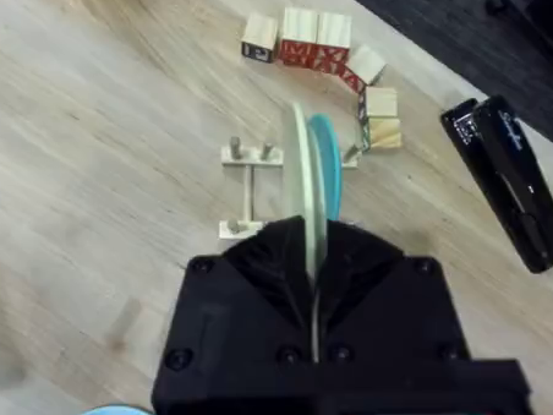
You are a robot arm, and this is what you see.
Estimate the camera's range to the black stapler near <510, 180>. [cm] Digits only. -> 40.0
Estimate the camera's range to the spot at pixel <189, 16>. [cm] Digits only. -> 43.7
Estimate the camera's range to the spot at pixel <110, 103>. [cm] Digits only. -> 42.2
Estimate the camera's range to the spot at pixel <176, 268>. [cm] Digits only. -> 40.9
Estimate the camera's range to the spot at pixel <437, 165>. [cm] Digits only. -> 43.7
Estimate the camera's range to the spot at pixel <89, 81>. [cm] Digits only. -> 42.3
